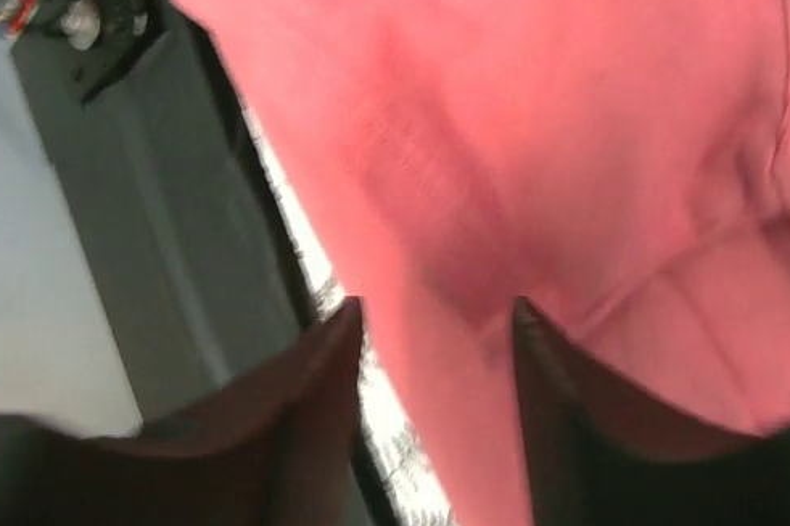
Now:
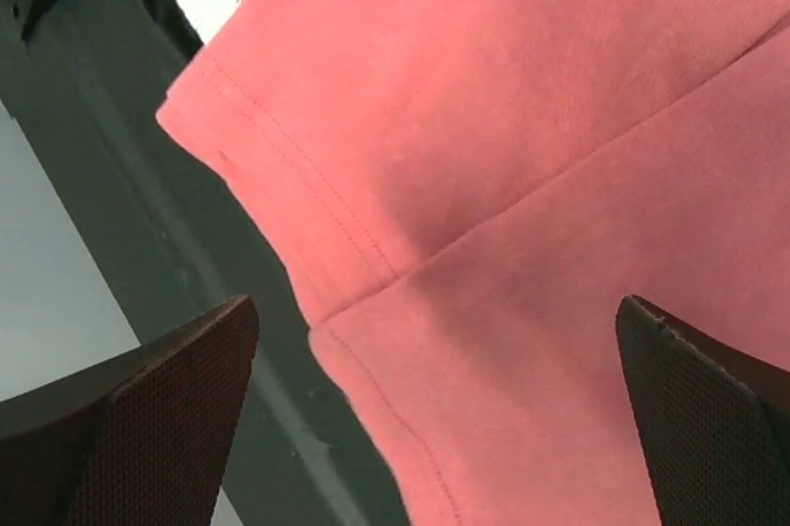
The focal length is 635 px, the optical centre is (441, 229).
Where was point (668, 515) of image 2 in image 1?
on the gripper
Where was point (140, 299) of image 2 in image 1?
[157, 394]
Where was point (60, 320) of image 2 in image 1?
[63, 371]
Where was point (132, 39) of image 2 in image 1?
[202, 156]
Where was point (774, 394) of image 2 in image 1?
on the gripper
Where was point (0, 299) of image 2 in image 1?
[1, 322]
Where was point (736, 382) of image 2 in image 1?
on the gripper
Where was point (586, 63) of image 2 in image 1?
hidden
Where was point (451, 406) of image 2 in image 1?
out of view
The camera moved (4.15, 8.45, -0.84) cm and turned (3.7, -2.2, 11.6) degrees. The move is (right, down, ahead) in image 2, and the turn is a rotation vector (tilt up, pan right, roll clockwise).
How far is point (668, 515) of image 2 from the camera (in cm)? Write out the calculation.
Match in image 1: it moves with the camera, so can't triangulate
Depth by eye ≈ 11.5 cm
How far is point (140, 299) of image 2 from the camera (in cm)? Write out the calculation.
Match in image 1: (157, 394)
Lens distortion: small
Without the rotation = (157, 394) rotated by (-3.7, 2.2, -11.6) degrees = (223, 488)
Parallax in y = 488 - 299 = 189 px
Pixels from centre = 488 - 229 = 259 px
Depth = (focal length * move down - pixels from centre * move ahead) / parallax = (635 * 8.45 - 259 * (-0.84)) / 189 = (5365.75 - (-217.56)) / 189 = 5583.31 / 189 = 29.5 cm
